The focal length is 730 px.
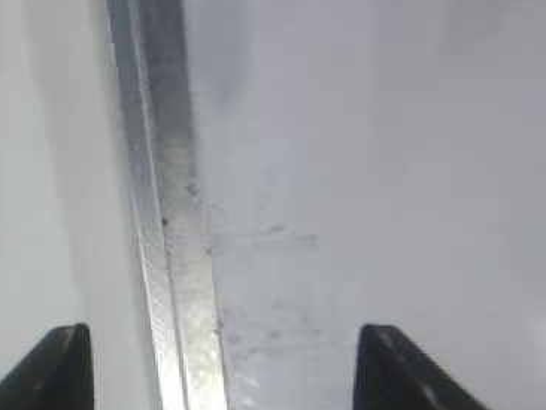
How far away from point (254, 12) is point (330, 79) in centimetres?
2.5

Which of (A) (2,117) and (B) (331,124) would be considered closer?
(A) (2,117)

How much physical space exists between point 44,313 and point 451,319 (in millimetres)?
113

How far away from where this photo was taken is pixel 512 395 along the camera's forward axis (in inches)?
9.16

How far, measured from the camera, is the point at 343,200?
191 millimetres

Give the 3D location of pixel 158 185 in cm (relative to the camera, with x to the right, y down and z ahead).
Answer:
(-2.8, -0.5, 17.6)

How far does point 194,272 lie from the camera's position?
0.613ft

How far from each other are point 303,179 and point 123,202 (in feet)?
0.149

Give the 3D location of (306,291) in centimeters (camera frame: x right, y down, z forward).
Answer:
(0.9, 2.3, 19.8)

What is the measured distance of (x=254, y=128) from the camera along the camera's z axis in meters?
0.177

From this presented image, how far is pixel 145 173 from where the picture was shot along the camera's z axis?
0.176 m

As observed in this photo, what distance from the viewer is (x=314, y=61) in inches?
6.88

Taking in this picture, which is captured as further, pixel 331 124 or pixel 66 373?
pixel 331 124

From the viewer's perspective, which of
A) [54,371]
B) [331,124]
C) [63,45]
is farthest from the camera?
[331,124]

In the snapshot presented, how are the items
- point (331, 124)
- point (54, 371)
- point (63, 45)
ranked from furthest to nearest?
point (331, 124) → point (63, 45) → point (54, 371)

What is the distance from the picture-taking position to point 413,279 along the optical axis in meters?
0.207

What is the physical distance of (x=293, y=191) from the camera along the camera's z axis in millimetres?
186

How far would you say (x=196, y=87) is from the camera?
0.554 ft

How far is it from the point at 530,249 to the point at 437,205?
0.111 feet

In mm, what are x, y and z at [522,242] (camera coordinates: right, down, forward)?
(69, 10, 213)

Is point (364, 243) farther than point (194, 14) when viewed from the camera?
Yes

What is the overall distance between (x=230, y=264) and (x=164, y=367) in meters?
0.034

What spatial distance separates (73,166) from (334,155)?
65mm
